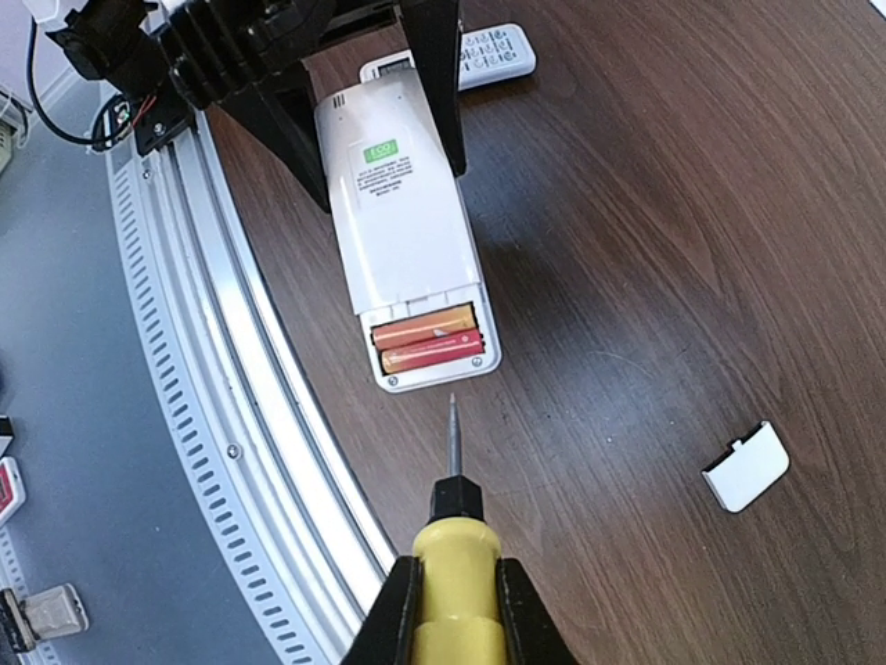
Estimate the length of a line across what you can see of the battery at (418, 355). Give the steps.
Physical size ~ 4.2 cm
Edge pixels: (383, 364), (482, 340)
Size in pixels = sqrt((482 - 383)**2 + (364 - 340)**2) = 102 px
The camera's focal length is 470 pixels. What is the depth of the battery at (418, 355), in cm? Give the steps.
Distance from the camera = focal length * physical size / size in pixels = 470 * 4.2 / 102 = 19.4 cm
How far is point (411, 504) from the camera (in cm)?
28.5
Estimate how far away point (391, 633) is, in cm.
6.3
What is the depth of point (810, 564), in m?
0.232
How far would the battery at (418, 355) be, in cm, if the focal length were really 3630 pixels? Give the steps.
Distance from the camera = focal length * physical size / size in pixels = 3630 * 4.2 / 102 = 149.5 cm
